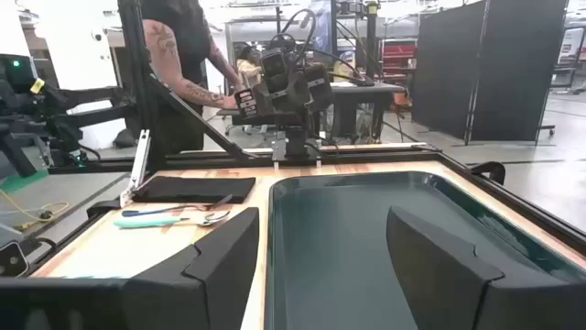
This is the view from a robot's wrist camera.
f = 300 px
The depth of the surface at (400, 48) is 4.6 m.
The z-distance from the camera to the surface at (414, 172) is 0.6 m.
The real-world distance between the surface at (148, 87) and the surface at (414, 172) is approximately 0.6 m.
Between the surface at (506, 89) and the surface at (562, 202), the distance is 1.7 m.
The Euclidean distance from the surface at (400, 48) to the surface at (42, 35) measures 4.8 m.
